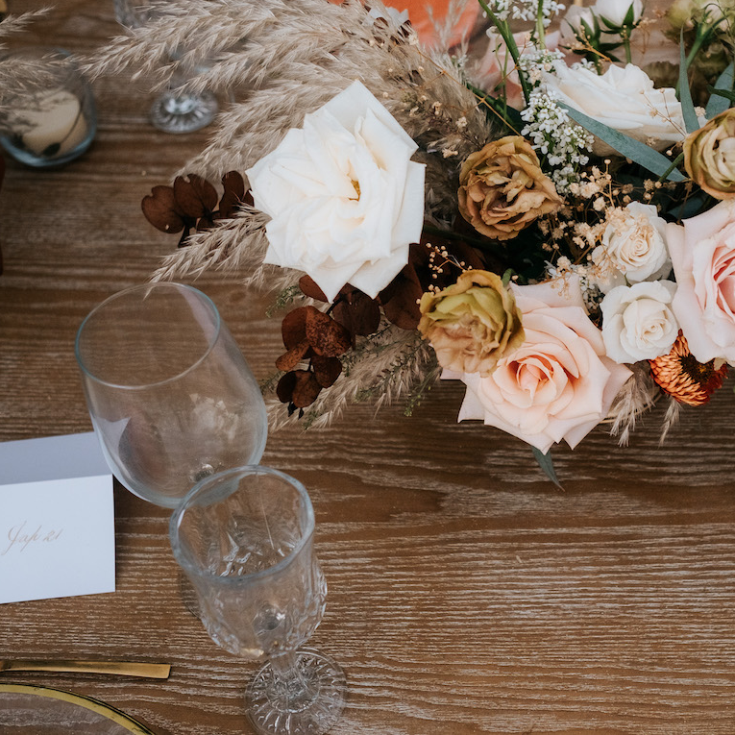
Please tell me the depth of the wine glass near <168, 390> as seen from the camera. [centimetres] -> Roughly 62.7 cm
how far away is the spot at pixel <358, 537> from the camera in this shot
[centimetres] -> Roughly 74.4 cm
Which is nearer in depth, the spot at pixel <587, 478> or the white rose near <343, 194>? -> The white rose near <343, 194>
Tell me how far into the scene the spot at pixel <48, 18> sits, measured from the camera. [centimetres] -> Roughly 104.5 cm
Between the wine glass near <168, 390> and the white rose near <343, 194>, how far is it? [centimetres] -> Roughly 12.9 cm
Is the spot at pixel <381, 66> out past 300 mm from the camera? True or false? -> True
